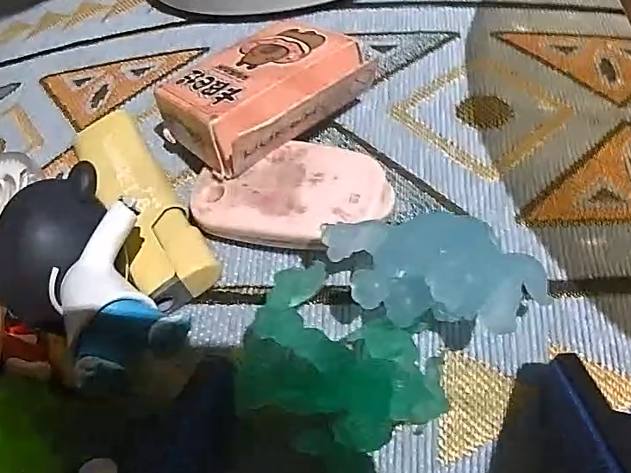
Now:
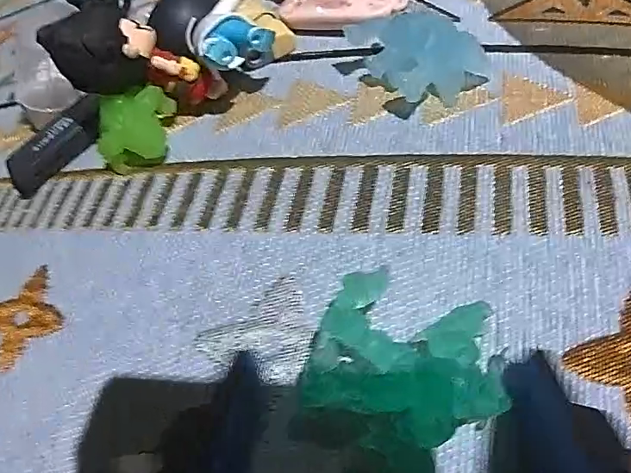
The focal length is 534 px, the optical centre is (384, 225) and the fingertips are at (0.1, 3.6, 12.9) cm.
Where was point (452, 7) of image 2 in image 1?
[458, 191]
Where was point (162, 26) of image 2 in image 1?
[14, 269]
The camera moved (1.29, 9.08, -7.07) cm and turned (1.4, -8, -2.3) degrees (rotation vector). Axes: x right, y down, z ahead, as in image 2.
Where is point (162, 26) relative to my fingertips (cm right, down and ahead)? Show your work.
Same point in image 1: (14, 269)
Lens distortion: too large to triangulate
Depth by eye ≈ 19.1 cm
Right of the camera ≈ -9.0 cm
Down from the camera ≈ -8.0 cm
From the fingertips = (right, down, depth) - fingertips = (-9.0, -8.0, 19.1) - (0.1, 3.6, 12.9) = (-9.1, -11.6, 6.2) cm
If I closed now, would that point be between the fingertips? no
